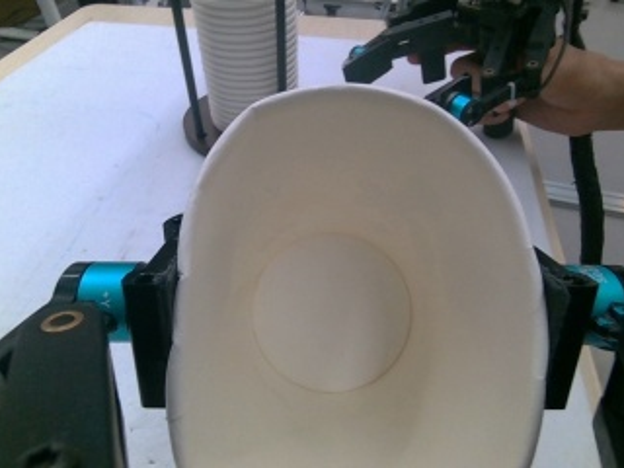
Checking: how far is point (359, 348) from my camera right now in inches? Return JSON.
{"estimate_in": 5.1}
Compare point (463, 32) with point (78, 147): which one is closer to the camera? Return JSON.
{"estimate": "point (463, 32)"}
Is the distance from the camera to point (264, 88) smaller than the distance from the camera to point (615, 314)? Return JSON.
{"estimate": false}
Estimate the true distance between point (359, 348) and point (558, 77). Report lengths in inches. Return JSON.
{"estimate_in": 9.8}
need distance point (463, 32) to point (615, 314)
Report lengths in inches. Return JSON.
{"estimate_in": 10.4}
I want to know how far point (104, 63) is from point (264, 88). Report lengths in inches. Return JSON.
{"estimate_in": 9.7}
